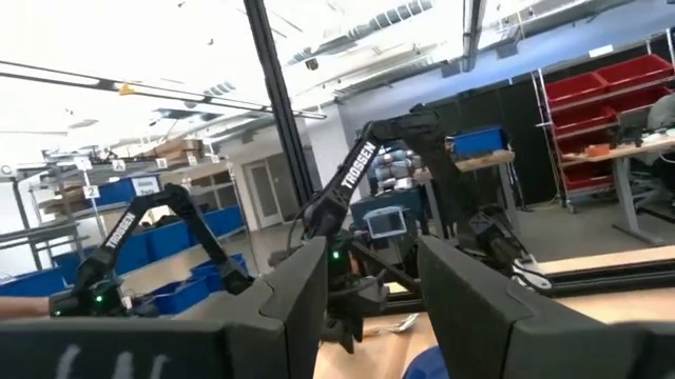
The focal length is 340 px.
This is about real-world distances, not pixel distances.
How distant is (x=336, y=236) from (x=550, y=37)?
5092mm

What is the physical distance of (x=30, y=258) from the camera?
2790 millimetres

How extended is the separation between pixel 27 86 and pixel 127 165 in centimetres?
133.8

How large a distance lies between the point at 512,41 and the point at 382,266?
489.8 centimetres

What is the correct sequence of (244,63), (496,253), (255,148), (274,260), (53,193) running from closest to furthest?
(274,260), (496,253), (53,193), (244,63), (255,148)

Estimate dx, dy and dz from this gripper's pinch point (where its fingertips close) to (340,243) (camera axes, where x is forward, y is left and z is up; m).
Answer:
(0.473, 0.007, -0.070)

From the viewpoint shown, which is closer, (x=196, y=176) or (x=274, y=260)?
(x=274, y=260)

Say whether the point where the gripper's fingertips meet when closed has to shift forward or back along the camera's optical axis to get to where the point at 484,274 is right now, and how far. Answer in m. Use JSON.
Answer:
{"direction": "back", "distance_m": 0.033}

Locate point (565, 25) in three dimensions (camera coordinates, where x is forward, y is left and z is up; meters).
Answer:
(4.265, -2.867, 2.095)

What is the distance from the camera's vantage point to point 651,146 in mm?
2516

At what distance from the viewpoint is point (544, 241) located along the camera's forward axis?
3135mm

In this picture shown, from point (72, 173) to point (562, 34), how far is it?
5.598 meters

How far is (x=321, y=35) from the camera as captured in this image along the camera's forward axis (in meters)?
4.033

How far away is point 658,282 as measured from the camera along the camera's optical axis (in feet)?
1.872

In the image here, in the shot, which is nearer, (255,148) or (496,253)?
(496,253)

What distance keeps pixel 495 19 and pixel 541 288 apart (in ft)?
15.239

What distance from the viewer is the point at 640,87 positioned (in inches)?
133.97

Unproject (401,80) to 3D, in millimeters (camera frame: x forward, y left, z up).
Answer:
(5153, -952, 1682)

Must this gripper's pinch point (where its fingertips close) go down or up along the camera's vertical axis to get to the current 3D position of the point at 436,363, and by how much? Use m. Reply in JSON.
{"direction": "down", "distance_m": 0.242}

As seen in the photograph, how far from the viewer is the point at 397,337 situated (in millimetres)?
636

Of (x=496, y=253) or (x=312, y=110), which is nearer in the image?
(x=496, y=253)

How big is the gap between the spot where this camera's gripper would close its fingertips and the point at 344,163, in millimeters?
502

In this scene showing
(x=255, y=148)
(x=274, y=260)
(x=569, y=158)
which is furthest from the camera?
(x=255, y=148)

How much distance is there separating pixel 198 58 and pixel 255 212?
93.29 inches

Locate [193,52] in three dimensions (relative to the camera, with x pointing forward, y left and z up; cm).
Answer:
(363.0, 154.6, 149.4)

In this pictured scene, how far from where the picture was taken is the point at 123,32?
3096 millimetres

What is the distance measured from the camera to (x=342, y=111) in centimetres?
537.3
